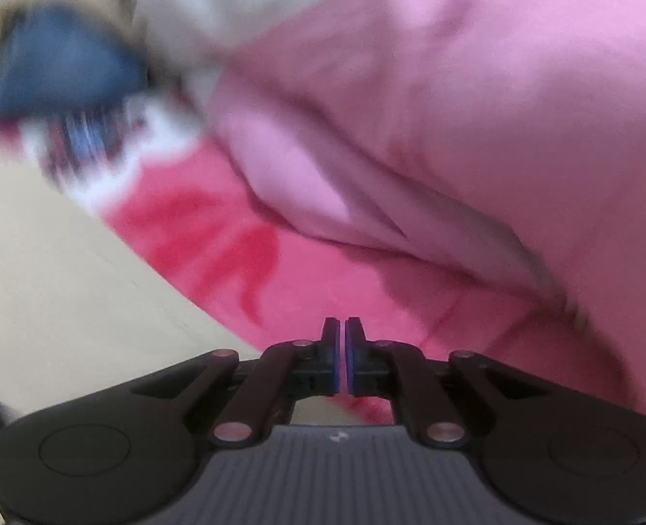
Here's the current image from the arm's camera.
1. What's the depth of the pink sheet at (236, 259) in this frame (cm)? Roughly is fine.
22
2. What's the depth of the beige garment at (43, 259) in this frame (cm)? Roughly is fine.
19
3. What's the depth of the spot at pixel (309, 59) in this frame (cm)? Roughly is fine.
15
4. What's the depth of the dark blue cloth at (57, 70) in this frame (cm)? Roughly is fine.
26
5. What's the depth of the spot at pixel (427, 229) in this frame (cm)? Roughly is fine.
18
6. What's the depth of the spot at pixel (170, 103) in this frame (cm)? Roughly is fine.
34
